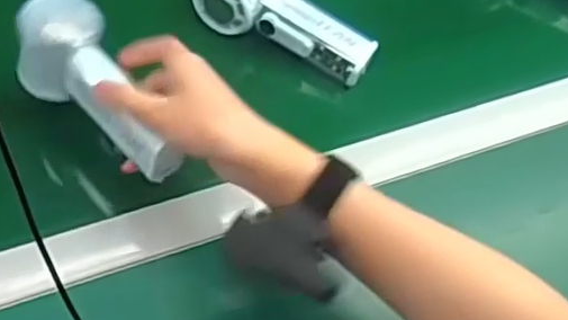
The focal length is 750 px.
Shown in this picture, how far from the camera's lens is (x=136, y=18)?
33.90 inches

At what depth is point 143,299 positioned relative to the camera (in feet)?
1.55

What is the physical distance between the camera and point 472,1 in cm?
79.4

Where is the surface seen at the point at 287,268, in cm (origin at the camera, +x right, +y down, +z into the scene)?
(0.1, 6.1, 42.1)

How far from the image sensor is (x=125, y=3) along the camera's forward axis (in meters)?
0.85

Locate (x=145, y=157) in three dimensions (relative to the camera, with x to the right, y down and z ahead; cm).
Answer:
(-9.3, -0.2, 49.1)

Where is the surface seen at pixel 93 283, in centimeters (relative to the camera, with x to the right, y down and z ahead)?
(-12.4, 8.0, 47.2)

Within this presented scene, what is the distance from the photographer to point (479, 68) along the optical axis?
0.81 metres

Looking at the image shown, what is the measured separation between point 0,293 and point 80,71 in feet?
0.54

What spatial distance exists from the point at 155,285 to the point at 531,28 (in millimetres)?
486

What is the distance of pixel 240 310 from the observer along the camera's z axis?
1.561ft

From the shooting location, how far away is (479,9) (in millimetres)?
793

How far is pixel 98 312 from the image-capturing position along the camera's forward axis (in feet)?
1.54

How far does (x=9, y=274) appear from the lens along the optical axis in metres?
0.44
